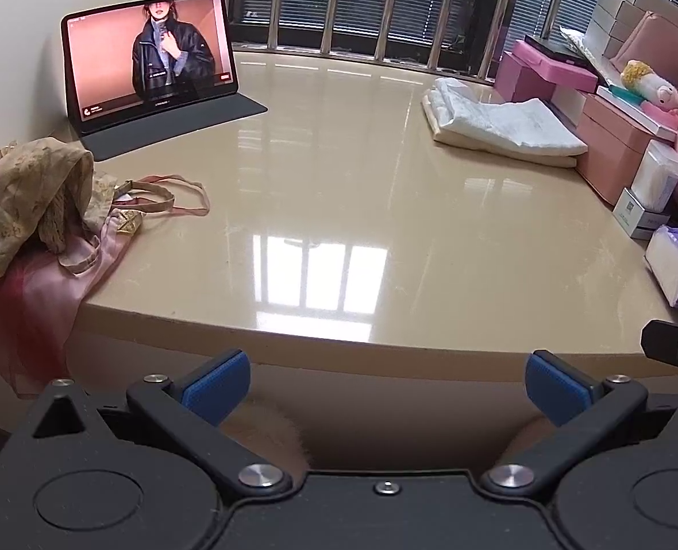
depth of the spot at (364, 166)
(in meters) roughly 0.528m
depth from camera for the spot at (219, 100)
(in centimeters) roughly 64.4cm
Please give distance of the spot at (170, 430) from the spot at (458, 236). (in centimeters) roughly 40.5cm
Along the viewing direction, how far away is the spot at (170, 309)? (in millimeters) roughly 326mm
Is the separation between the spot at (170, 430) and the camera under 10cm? yes
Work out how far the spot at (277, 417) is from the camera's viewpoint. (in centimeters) roughly 41.5cm
